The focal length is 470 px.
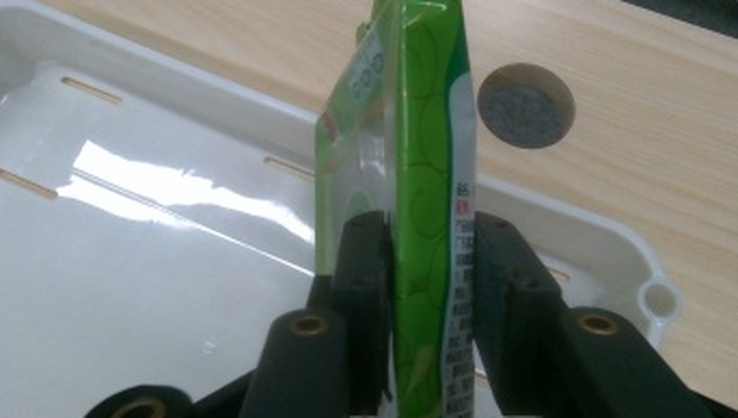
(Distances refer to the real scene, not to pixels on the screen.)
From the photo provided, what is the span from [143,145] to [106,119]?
2.4cm

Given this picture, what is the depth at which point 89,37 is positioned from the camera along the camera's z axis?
20.5cm

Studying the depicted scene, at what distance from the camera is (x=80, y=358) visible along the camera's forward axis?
198mm

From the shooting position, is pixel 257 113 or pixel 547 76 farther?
pixel 547 76

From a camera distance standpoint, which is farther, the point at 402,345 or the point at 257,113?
the point at 257,113

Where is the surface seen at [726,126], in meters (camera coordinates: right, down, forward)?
(0.180, -0.042, 0.230)

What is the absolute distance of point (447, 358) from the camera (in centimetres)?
8.5

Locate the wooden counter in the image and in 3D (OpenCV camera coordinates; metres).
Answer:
[702,154], at (0.164, -0.027, 0.226)

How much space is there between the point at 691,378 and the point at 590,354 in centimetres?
17.8

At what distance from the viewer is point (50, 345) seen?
20.0 cm

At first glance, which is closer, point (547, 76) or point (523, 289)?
point (523, 289)

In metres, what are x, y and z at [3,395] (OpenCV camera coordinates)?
(-0.150, 0.077, 0.194)

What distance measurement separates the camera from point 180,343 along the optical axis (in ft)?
0.65

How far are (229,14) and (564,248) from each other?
208 mm

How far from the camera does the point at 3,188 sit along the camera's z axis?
22.1 cm

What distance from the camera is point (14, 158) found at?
0.739 ft

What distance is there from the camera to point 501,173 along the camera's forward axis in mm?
224

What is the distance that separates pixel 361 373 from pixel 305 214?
5.70 inches
